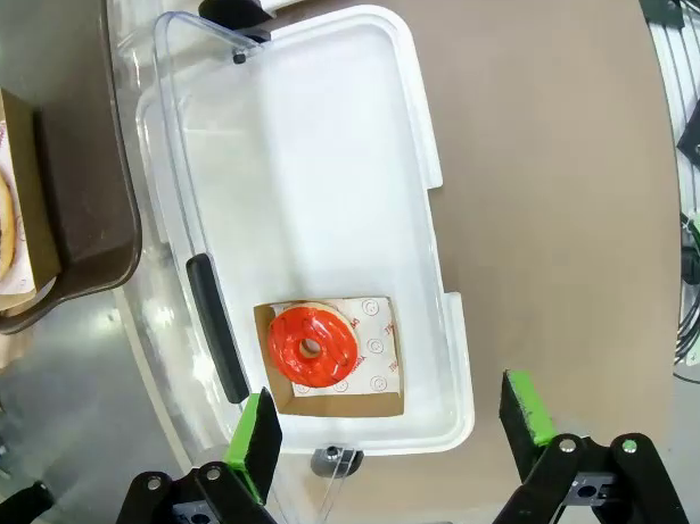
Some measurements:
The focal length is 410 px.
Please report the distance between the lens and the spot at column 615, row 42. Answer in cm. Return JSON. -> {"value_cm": 30.4}
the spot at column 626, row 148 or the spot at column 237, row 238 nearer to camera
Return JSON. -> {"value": "spot at column 626, row 148"}
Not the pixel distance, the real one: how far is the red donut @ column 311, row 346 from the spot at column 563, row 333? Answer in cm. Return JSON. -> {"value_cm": 26.3}
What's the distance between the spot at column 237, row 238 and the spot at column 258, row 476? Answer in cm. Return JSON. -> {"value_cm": 35.0}
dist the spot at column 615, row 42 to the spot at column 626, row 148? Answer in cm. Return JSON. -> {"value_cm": 10.8}
